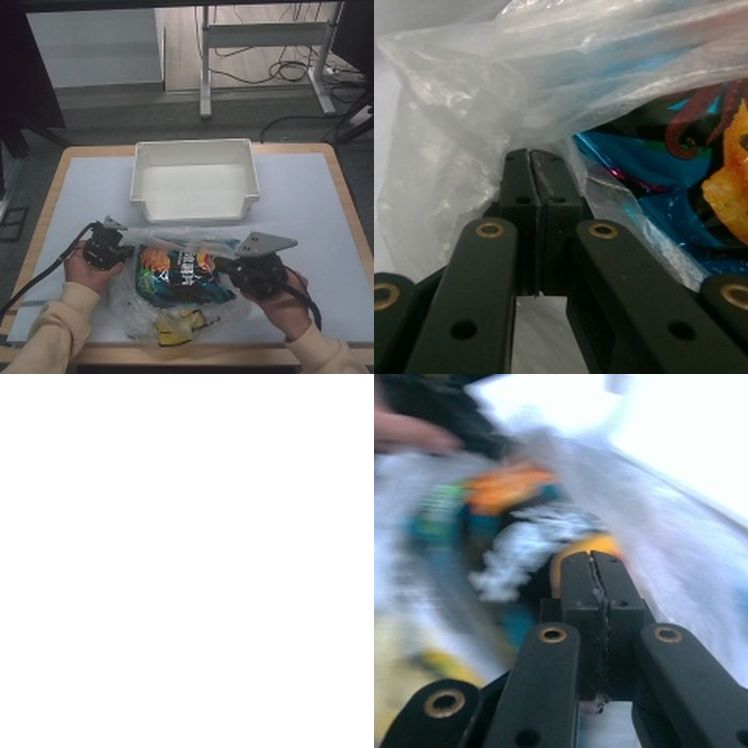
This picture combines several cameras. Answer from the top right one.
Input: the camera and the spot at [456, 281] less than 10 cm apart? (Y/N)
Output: Y.
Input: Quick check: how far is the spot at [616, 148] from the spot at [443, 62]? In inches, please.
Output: 2.5 in.
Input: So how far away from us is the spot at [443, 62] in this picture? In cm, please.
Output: 11.0 cm.
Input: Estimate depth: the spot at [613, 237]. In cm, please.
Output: 7.6 cm.
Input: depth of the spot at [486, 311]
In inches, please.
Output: 2.1 in.
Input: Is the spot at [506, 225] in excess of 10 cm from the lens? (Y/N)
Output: N.
